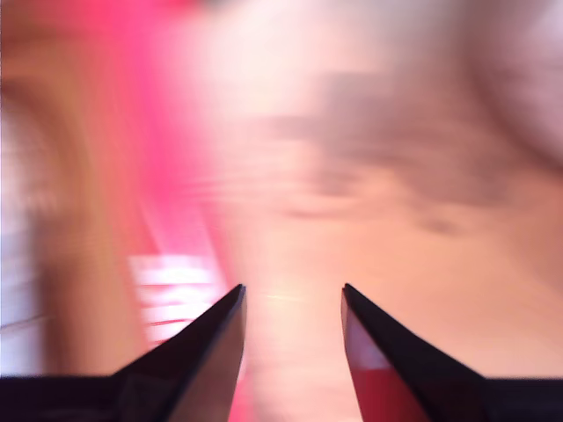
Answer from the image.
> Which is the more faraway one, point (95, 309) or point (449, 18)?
point (95, 309)
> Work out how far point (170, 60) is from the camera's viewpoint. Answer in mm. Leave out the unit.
253
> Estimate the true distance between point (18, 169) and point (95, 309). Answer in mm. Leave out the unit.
107
